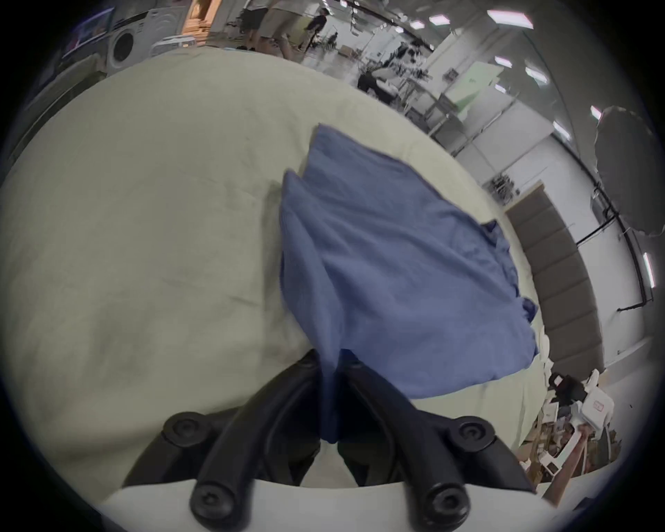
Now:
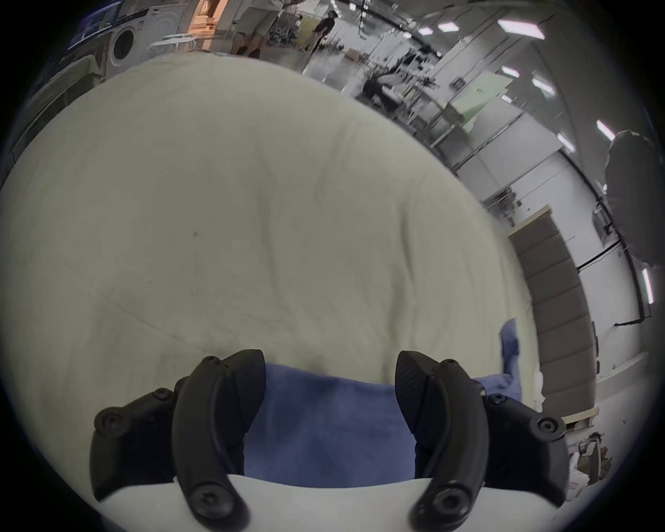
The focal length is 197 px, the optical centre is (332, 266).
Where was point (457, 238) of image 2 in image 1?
[450, 189]
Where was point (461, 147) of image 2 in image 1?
[456, 136]
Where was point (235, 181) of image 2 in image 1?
[275, 120]
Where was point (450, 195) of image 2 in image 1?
[443, 162]
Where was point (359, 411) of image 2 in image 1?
[387, 265]
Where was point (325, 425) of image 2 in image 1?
[359, 266]
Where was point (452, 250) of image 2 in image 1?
[446, 195]
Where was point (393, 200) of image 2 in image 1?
[392, 150]
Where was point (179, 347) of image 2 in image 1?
[238, 193]
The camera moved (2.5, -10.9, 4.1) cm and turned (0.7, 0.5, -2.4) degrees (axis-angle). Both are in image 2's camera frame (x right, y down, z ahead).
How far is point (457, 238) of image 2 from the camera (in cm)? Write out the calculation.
Match in image 1: (450, 189)
Lens distortion: too large to triangulate
Estimated depth ≈ 35.7 cm
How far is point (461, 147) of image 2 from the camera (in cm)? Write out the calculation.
Match in image 1: (456, 136)
Lens distortion: too large to triangulate
Estimated depth ≈ 256.8 cm
